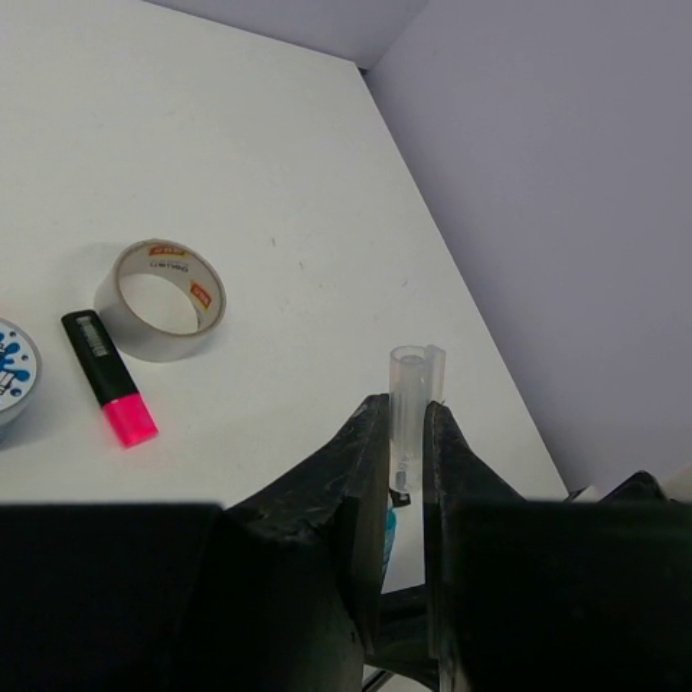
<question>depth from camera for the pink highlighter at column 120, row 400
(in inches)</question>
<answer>15.5 inches.</answer>
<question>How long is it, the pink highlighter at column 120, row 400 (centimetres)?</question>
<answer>10.5 centimetres.</answer>
